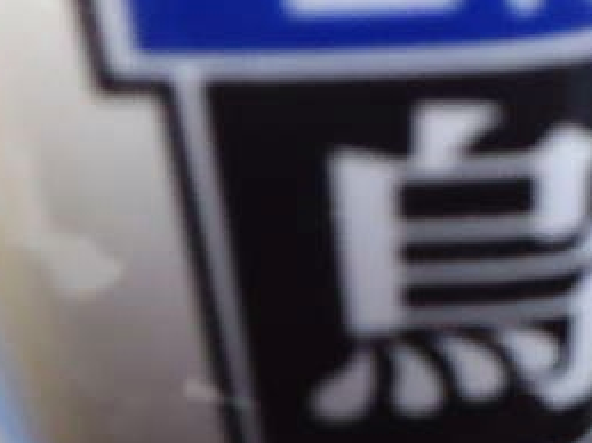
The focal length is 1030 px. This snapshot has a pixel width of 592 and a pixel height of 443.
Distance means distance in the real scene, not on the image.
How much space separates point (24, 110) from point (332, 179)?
0.015 metres

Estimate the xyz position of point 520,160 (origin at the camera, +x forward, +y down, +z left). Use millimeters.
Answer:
(52, -3, -11)

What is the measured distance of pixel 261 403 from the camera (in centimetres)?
5.8

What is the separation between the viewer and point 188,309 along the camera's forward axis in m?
0.056

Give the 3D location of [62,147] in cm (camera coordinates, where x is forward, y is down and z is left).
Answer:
(5.3, -0.4, 1.2)

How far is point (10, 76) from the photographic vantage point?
5.2 cm

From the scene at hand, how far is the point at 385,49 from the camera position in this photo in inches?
1.94

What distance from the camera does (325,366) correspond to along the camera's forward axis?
0.057 m

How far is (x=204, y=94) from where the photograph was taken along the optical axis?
1.99 inches

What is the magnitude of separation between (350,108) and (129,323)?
0.057ft

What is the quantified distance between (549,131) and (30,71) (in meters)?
0.026

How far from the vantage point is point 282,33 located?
0.161 ft

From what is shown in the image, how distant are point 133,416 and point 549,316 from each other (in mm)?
25

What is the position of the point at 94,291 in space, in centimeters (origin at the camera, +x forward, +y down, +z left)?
(5.7, 0.4, 1.1)

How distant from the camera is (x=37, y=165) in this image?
5.4 centimetres

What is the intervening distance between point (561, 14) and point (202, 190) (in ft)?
0.065

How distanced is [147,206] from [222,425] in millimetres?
14

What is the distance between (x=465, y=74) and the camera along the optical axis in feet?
0.164
